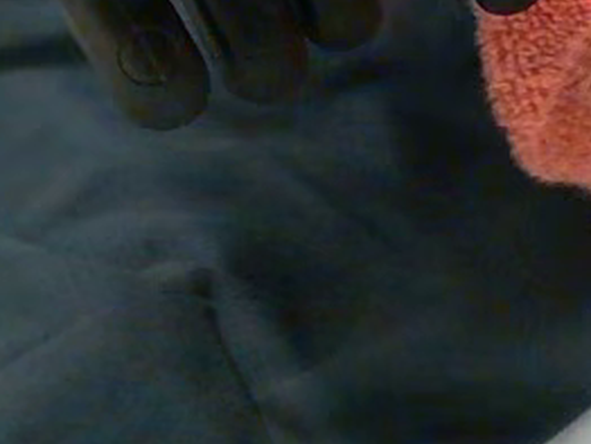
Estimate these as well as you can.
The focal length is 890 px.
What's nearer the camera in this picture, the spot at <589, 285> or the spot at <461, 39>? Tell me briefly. That's the spot at <589, 285>.
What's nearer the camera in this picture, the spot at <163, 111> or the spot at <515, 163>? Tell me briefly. That's the spot at <163, 111>.
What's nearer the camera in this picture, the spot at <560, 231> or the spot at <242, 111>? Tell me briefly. That's the spot at <560, 231>.
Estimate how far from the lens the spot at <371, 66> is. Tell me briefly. 198mm.
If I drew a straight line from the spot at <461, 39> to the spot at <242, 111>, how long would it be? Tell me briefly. Around 52mm, point to point.
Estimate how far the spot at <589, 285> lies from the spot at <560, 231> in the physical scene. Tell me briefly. Looks like 12mm.
